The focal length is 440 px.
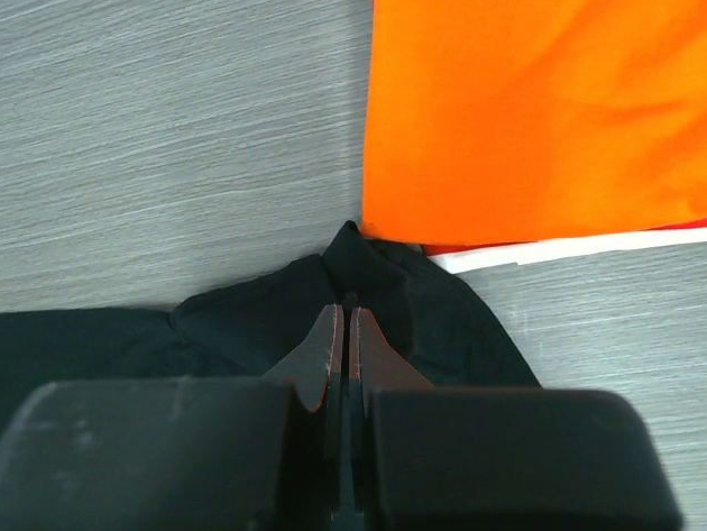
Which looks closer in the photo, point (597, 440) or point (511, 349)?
point (597, 440)

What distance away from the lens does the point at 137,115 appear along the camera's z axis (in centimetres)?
32.2

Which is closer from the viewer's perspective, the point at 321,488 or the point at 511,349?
the point at 321,488

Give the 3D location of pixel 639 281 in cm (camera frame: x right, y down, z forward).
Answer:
(18.5, 1.0, 28.1)

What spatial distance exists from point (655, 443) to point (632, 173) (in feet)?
0.618

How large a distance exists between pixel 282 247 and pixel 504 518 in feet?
0.961

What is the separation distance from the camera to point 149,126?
12.66 inches

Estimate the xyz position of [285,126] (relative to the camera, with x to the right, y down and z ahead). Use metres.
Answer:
(-0.047, -0.097, 0.307)

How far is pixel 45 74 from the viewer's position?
0.331m

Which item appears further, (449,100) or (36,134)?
(36,134)

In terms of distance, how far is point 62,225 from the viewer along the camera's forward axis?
1.111 feet

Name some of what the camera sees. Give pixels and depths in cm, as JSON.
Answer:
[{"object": "orange t-shirt", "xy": [535, 108], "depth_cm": 22.1}]

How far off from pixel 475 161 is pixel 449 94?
37 millimetres

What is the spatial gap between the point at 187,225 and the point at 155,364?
0.352 feet

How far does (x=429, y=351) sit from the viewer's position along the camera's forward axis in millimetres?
288

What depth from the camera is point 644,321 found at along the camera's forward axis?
282 mm

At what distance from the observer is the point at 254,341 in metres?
0.297

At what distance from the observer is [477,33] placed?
218 mm
